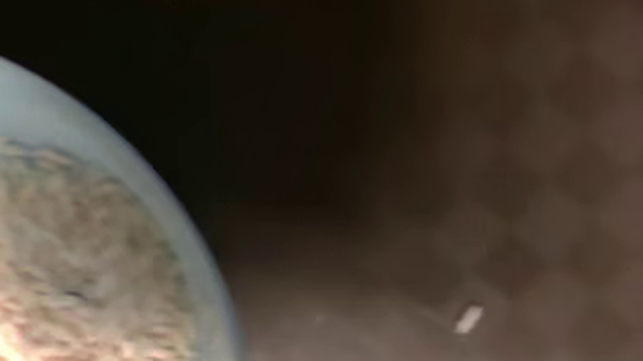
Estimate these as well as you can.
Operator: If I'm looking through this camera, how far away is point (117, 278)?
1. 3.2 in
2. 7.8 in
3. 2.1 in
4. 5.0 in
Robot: 4
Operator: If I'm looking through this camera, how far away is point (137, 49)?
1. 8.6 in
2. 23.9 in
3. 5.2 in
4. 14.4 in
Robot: 3
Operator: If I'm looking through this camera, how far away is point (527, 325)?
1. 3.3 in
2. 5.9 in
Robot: 2
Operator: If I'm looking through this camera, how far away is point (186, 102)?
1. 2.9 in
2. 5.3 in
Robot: 2
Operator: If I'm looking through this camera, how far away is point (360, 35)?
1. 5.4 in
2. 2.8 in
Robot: 1
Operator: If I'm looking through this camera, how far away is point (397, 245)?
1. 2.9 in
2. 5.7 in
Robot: 2
